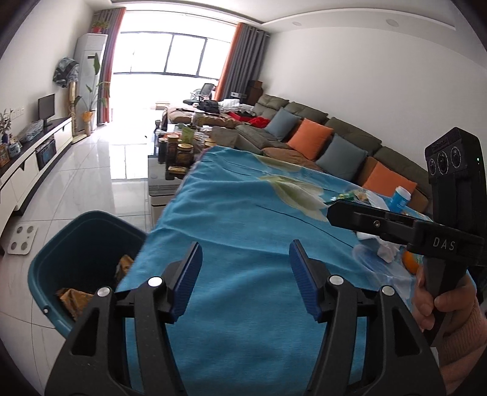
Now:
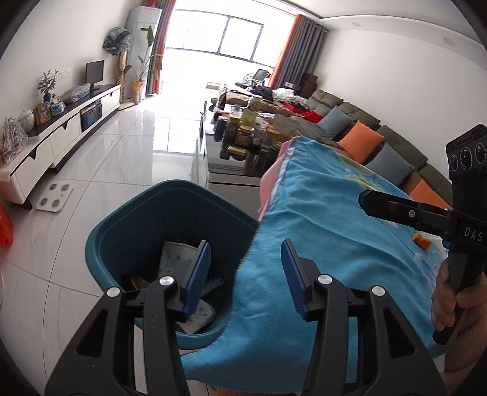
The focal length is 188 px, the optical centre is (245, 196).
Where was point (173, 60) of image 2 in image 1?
[122, 85]
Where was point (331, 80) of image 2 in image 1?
[276, 83]
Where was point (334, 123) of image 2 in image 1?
[281, 125]
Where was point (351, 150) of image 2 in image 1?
[301, 148]
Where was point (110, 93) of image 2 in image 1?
[62, 128]
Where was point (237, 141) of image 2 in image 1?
[178, 160]
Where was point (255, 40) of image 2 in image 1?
[200, 54]
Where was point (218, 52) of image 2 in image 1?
[165, 72]
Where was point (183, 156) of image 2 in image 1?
[135, 182]
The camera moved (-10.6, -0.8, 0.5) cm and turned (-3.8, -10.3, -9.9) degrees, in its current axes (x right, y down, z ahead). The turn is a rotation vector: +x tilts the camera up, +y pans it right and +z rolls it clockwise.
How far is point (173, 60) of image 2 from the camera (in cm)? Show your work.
Same point in image 1: (122, 85)
Lens distortion: too large to triangulate
Estimated depth ~ 346.4 cm
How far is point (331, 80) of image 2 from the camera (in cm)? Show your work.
Same point in image 1: (276, 83)
Lens distortion: too large to triangulate
Estimated depth ~ 265.8 cm
